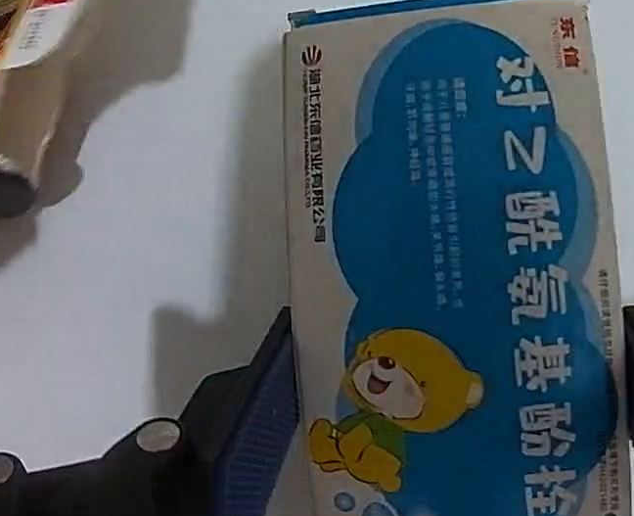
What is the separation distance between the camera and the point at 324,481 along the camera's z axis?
10.7cm

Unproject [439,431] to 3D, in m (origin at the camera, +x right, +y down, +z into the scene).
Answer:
(0.020, 0.030, 0.100)

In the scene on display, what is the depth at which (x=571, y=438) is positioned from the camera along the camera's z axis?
9.4cm

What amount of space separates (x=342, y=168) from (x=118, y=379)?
3.64 inches

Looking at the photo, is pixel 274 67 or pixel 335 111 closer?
pixel 335 111

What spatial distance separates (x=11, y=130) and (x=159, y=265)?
0.188 ft

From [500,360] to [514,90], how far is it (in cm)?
4.7

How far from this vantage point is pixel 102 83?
0.184 meters

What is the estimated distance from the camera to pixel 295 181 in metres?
0.110

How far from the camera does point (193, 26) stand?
0.610 feet

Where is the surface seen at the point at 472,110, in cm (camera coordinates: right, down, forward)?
(2.7, -2.6, 9.9)

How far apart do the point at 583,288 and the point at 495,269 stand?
16mm

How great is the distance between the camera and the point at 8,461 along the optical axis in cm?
8.1

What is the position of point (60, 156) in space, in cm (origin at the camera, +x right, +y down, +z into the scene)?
(-8.3, -2.9, 17.8)

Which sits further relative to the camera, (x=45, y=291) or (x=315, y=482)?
(x=45, y=291)

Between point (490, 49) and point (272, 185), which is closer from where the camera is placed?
point (490, 49)

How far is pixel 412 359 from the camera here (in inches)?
4.01

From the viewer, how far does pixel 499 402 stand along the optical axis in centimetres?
9.7

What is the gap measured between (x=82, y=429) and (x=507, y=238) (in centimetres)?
12.5

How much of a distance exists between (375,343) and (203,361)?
0.067 m

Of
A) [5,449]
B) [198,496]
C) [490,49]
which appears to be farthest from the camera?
[5,449]

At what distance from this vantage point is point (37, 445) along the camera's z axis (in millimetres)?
155

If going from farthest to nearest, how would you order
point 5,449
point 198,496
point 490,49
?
point 5,449 → point 490,49 → point 198,496
